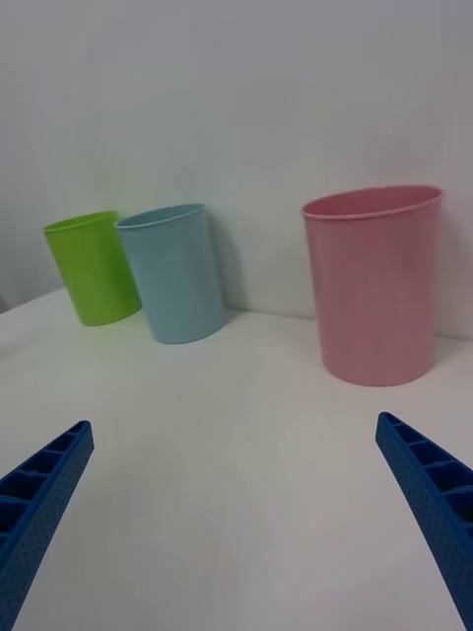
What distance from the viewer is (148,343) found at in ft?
2.326

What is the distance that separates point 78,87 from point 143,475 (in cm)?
69.9

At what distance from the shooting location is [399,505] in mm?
341

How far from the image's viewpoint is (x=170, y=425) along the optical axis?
495 mm

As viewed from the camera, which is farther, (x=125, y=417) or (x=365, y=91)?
(x=125, y=417)

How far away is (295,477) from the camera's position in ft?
1.278

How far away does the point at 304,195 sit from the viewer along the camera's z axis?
0.573 metres

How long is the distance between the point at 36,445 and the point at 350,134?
575mm

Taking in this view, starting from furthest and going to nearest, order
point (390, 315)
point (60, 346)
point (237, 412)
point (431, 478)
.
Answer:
point (60, 346) → point (237, 412) → point (390, 315) → point (431, 478)

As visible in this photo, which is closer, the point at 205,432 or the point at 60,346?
the point at 205,432

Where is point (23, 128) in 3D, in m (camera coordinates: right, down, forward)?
(-0.487, -0.442, 0.891)

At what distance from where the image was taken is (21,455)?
499 mm

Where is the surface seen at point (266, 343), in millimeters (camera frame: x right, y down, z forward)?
(56, 41, 634)

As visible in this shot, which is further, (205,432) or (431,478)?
(205,432)

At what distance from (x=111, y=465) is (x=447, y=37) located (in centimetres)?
58.0

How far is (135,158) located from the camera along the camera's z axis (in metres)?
0.726

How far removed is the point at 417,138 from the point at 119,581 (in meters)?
0.552

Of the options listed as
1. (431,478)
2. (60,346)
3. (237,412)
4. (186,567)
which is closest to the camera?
(431,478)

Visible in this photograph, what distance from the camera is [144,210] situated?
77.5cm

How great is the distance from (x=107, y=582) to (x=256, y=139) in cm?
56.7

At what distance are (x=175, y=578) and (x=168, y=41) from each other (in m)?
0.674

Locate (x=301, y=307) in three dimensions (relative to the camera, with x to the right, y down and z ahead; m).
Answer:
(0.121, -0.020, 0.685)

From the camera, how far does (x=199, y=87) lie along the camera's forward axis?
22.65 inches
